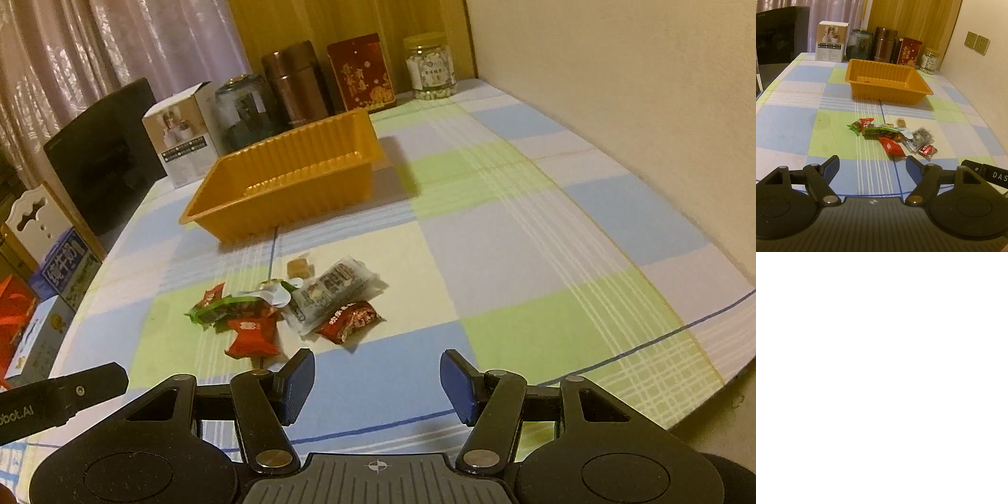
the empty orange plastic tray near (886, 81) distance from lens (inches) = 22.2
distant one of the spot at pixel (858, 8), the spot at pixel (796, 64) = spot at pixel (858, 8)
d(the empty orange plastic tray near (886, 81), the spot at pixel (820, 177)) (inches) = 21.0
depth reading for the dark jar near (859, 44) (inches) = 23.1
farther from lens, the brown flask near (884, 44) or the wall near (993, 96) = brown flask
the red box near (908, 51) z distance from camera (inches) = 26.1
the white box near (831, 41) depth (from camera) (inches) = 21.1
